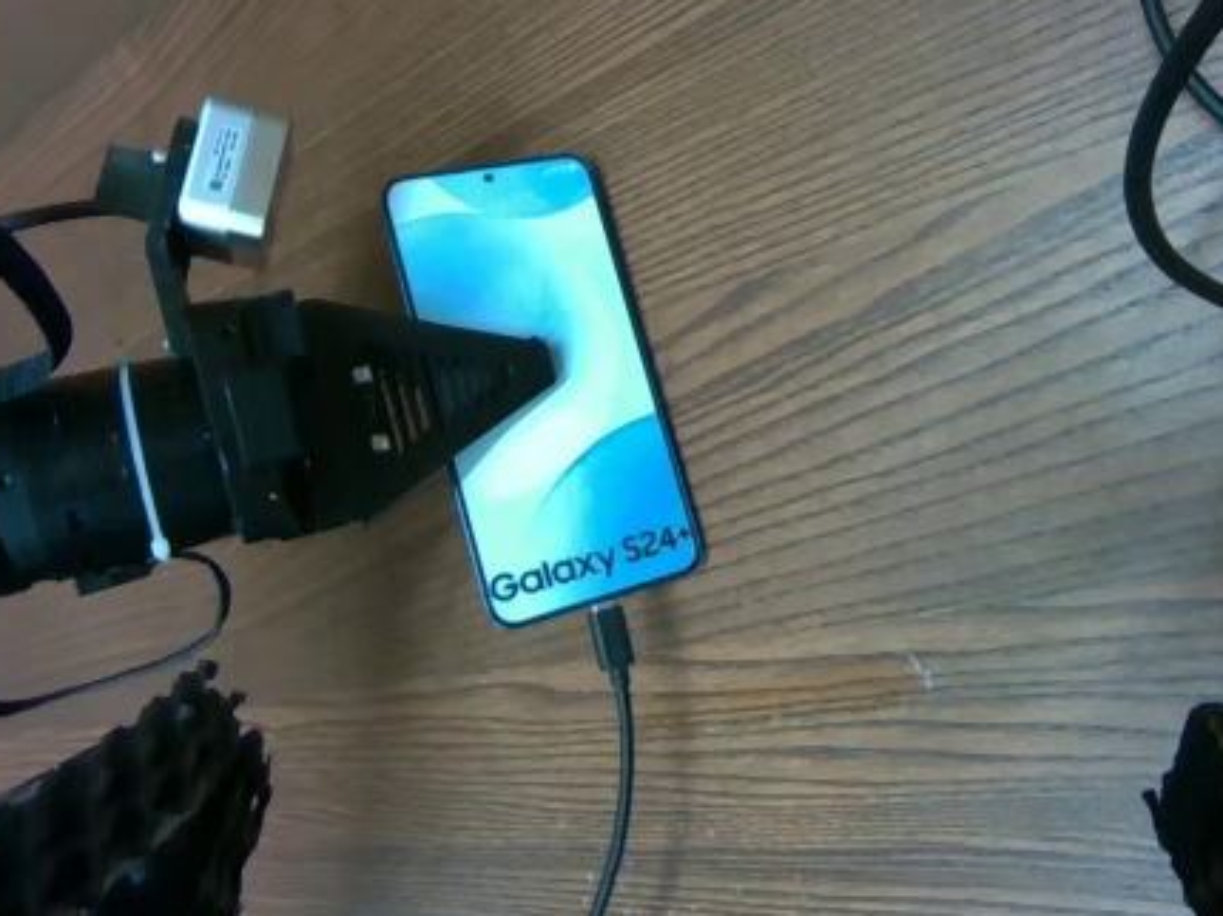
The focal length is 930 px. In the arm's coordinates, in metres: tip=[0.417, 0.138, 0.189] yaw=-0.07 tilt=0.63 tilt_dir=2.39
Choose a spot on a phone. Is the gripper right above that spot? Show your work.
Phone: pixel (575, 499)
Spot straight below the gripper: (1065, 504)
Offset right in the picture: about -0.156 m
Offset up in the picture: about -0.008 m
Picture right, in the arm's axes = (cos(yaw), sin(yaw)) = (cos(-0.07), sin(-0.07)) = (0.998, -0.070)
Picture up, in the arm's axes = (-sin(yaw), cos(yaw)) = (0.070, 0.998)
Move = offset right * picture right + offset up * picture up = -0.156 * (0.998, -0.070) + (-0.008) * (0.070, 0.998) = (-0.156, 0.003) m
Target = tip + move = (0.417, 0.138) + (-0.156, 0.003) = (0.261, 0.141) m
Distance to move = sqrt((-0.156)^2 + 0.003^2) = 0.156 m
Lined up (within 0.02 m)? 0.156 >= 0.02, so no
